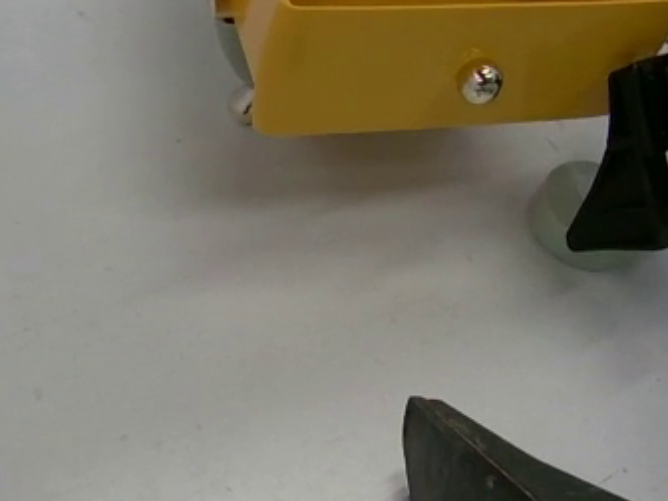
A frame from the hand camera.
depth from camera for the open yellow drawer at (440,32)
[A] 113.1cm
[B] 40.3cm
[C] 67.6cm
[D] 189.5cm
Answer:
B
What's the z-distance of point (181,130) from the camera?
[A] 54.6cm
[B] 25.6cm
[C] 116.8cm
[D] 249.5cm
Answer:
A
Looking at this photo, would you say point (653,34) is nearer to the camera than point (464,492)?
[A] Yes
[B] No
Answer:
B
